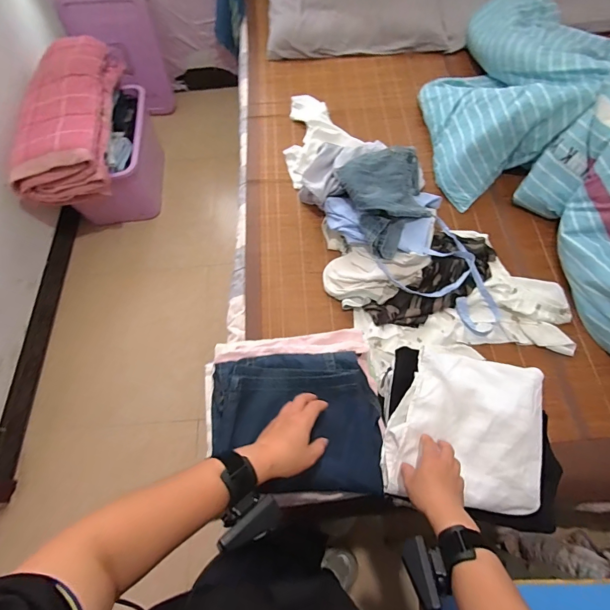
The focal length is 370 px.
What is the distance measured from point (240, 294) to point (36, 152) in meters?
0.91

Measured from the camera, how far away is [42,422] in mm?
1336

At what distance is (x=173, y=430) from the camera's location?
4.697 feet

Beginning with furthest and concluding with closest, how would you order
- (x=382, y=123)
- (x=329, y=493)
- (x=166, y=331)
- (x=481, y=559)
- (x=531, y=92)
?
(x=166, y=331) → (x=382, y=123) → (x=531, y=92) → (x=329, y=493) → (x=481, y=559)

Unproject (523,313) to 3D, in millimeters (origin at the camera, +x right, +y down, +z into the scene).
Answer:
(556, 21, 951)

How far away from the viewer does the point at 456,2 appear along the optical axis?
1.37 meters

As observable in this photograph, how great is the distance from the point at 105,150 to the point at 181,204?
16.65 inches

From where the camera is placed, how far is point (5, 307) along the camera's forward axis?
1.31 m

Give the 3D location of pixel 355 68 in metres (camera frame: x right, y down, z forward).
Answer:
(0.195, -0.925, 1.418)

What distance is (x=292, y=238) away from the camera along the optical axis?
1.09m

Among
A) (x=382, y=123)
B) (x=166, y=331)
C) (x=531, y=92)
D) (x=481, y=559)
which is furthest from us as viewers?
(x=166, y=331)

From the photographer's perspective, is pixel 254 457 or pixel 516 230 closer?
pixel 254 457

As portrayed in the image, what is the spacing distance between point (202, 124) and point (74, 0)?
2.284 feet

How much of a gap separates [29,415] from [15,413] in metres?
0.05

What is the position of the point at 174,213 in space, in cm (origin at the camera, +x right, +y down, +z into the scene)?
(-60.5, -42.6, 171.8)

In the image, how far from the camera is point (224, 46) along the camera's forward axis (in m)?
1.84

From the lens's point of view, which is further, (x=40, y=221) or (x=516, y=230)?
(x=40, y=221)

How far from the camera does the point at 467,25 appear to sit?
1340mm

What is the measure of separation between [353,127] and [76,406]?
139.4cm

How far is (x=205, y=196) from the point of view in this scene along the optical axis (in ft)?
5.68

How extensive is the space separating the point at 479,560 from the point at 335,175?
2.991ft

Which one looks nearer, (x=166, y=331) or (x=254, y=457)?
(x=254, y=457)

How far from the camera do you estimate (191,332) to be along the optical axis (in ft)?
4.79
